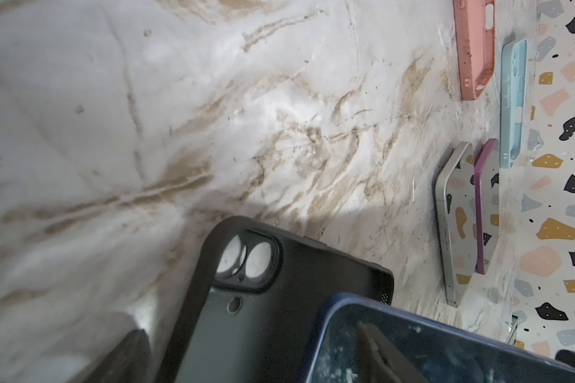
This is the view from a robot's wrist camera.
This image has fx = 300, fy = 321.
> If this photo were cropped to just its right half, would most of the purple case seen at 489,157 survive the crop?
Yes
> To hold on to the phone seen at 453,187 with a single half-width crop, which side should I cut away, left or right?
Left
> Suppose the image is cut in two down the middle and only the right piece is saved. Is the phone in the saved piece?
Yes
